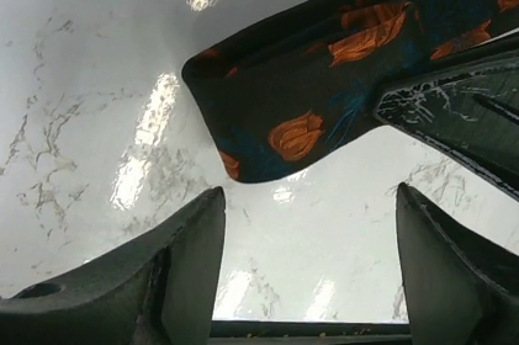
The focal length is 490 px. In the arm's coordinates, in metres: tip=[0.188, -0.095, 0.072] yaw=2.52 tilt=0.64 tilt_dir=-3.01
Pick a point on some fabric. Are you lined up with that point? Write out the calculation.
Fabric: at (281, 91)
Going straight down, the gripper lands at: (274, 160)
Error right in the image ≈ 0.004 m
Error up in the image ≈ 0.026 m
Image right, in the arm's axes = (cos(yaw), sin(yaw)) = (cos(2.52), sin(2.52)) = (-0.813, 0.582)
Image up, in the arm's axes = (-sin(yaw), cos(yaw)) = (-0.582, -0.813)
Move = error right × image right + error up × image up = 0.004 × (-0.813, 0.582) + 0.026 × (-0.582, -0.813) = (-0.018, -0.019) m
Goal = tip + move = (0.188, -0.095) + (-0.018, -0.019) = (0.170, -0.114) m
Distance to move = √((-0.018)² + (-0.019)²) = 0.026 m
Lined up (within 0.02 m)? 0.026 ≥ 0.02, so no
